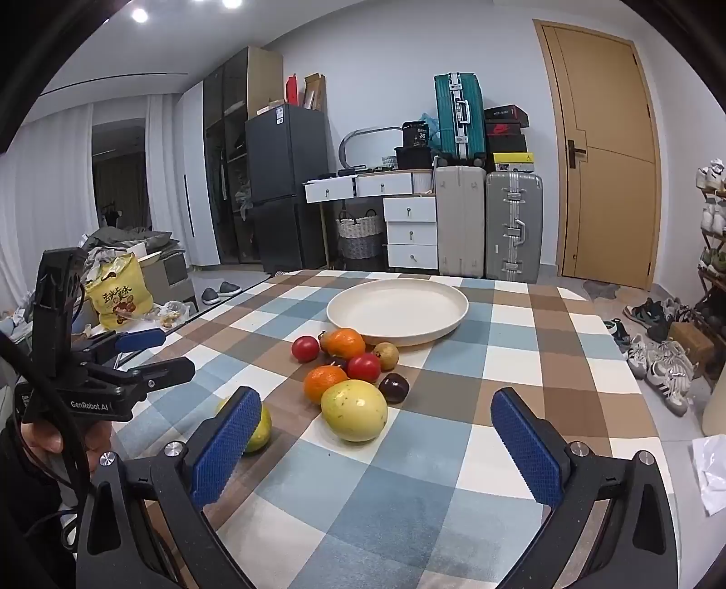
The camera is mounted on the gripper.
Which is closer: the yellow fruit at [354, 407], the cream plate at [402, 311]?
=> the yellow fruit
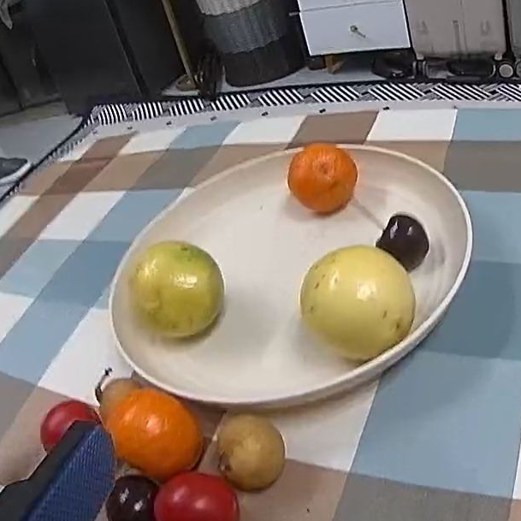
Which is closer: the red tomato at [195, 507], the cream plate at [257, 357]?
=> the red tomato
